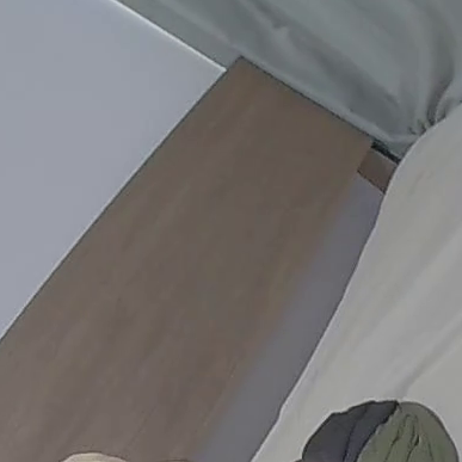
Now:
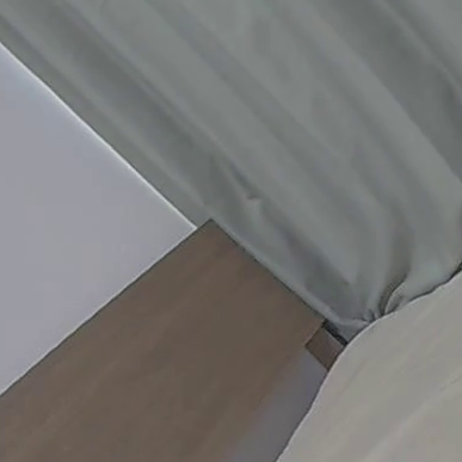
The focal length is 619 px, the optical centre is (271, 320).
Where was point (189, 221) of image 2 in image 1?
[216, 63]
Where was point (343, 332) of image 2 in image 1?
[394, 149]
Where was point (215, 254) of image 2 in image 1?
[250, 90]
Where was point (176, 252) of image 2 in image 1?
[209, 96]
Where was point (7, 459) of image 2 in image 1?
[80, 322]
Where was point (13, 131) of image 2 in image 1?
[21, 8]
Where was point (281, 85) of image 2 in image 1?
out of view
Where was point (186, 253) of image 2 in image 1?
[220, 95]
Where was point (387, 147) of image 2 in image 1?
out of view
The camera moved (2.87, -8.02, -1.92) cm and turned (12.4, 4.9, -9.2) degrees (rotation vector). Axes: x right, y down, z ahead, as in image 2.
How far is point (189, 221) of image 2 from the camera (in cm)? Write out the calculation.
In image 1: (216, 63)
Lens distortion: too large to triangulate
Depth by eye ≈ 159.5 cm
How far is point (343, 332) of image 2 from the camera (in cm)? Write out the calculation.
In image 1: (394, 149)
Lens distortion: too large to triangulate
Depth by eye ≈ 156.0 cm
